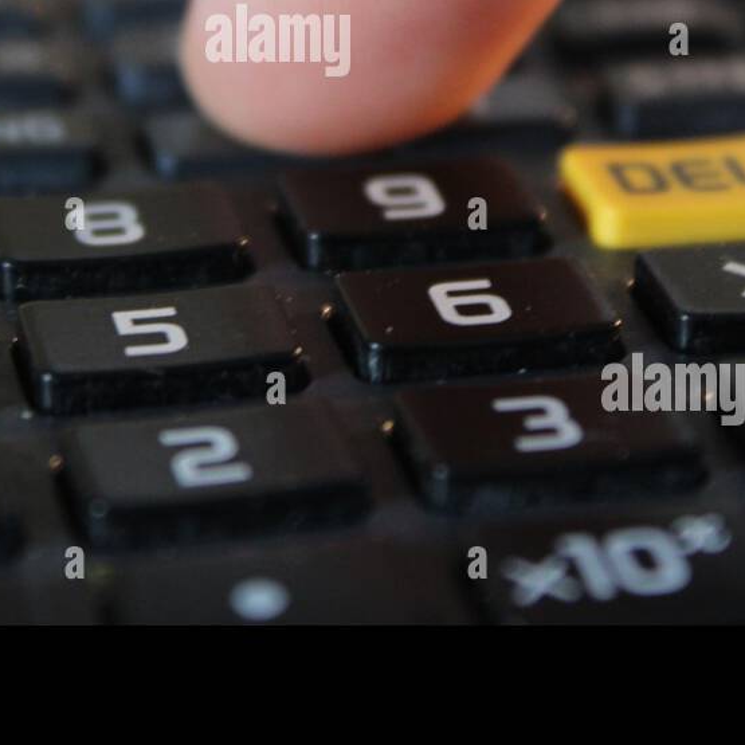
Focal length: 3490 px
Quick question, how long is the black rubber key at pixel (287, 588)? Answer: 1.2 cm
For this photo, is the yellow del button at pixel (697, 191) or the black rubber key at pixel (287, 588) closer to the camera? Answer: the black rubber key
